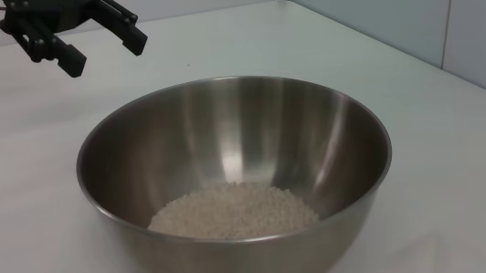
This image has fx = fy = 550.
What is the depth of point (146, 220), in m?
0.429
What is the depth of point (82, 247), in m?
0.426
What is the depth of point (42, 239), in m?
0.433
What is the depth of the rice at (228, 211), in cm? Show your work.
Real span ≈ 12.5 cm
Endpoints: (156, 215), (310, 207)
Span in the image = √((310 - 156)² + (215 - 207)²) = 154 px
Distance = focal length · real span / span in the image = 550 · 12.5 / 154 = 44.6 cm
